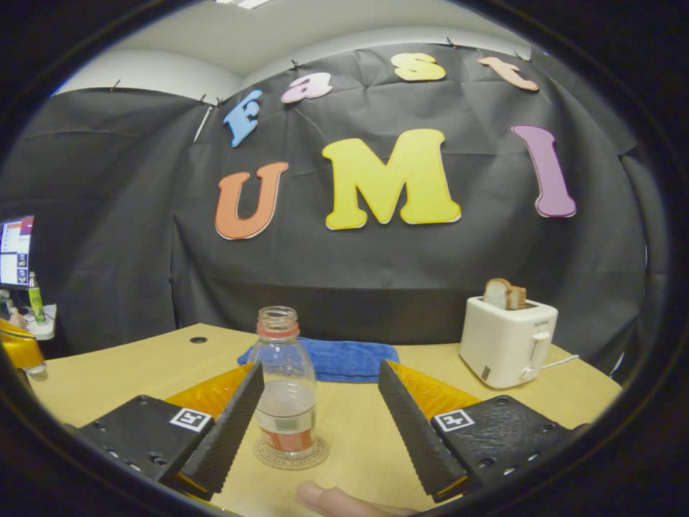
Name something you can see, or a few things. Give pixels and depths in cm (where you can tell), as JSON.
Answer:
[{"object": "white toaster", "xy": [507, 341], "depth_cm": 27.0}, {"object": "water bottle", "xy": [286, 388]}]

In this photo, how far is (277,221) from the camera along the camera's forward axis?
66.9 cm

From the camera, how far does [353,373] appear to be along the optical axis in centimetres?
37.4

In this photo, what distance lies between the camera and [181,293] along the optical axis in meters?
0.861

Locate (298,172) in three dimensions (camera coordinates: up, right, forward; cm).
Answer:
(30.4, -13.9, 66.1)

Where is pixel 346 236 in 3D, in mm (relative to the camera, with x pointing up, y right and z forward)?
(63, 5, 584)

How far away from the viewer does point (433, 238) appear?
0.505 meters

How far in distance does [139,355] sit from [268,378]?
0.523 metres

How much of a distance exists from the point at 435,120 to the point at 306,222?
1.675 ft

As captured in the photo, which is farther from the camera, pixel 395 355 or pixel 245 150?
pixel 245 150

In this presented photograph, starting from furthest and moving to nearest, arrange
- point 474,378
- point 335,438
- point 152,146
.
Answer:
point 152,146 > point 474,378 > point 335,438

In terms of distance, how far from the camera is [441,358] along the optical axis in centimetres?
44.2

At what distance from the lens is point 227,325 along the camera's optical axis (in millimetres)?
744

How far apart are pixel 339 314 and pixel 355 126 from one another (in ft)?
2.051

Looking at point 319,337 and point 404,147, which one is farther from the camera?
point 319,337

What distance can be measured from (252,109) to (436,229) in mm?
1016

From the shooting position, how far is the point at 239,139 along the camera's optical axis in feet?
2.666

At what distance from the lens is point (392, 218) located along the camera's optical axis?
544 mm
